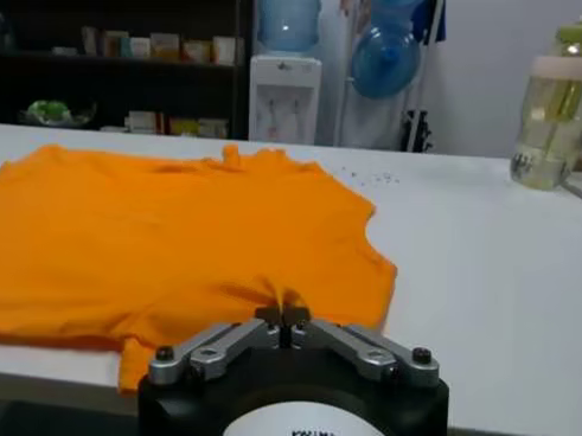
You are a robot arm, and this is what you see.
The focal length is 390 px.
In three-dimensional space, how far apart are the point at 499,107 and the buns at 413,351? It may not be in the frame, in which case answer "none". none
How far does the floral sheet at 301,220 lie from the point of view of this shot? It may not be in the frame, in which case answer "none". none
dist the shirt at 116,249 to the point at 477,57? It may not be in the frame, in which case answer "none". 1.99 m
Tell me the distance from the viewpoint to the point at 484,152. 2.07 m
